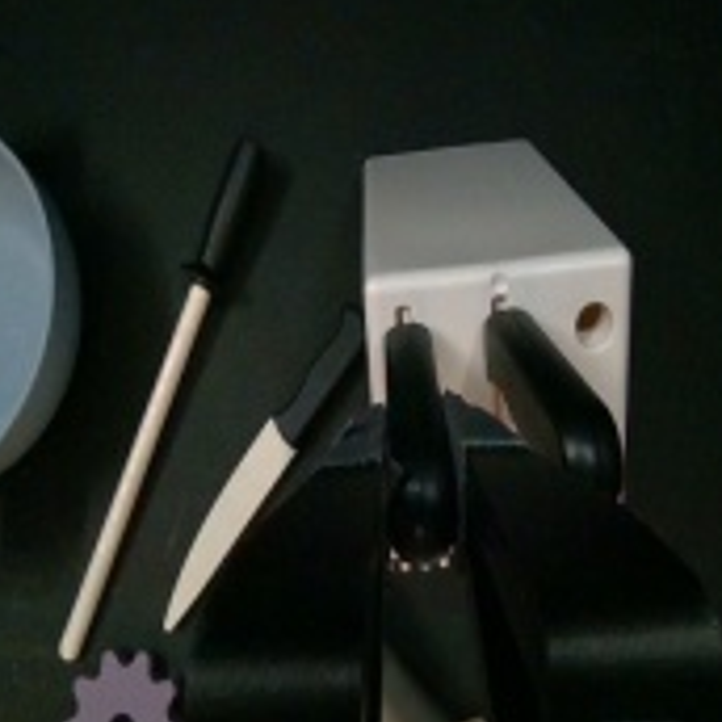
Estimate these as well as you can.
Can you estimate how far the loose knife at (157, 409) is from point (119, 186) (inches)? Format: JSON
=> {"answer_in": 3.7}
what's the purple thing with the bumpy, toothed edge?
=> a gear or cog shape
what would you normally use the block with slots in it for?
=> storing knives
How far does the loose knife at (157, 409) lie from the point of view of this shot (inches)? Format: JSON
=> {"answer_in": 12.3}
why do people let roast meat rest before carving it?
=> so the juices settle and the meat stays moist.
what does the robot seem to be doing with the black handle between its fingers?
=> putting a knife in or out of the block
